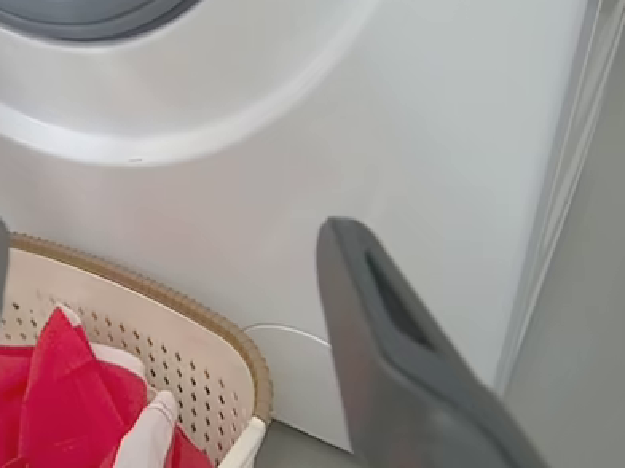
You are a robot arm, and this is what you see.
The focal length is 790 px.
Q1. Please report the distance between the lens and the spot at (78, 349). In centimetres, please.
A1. Maybe 53.1 centimetres.

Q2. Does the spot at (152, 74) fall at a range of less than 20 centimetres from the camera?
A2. Nope

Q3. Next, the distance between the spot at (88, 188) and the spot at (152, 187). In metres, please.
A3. Just about 0.060 metres.

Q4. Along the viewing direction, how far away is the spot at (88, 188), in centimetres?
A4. I'd estimate 52.4 centimetres.

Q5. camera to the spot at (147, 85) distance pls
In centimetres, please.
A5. That's 46.8 centimetres.

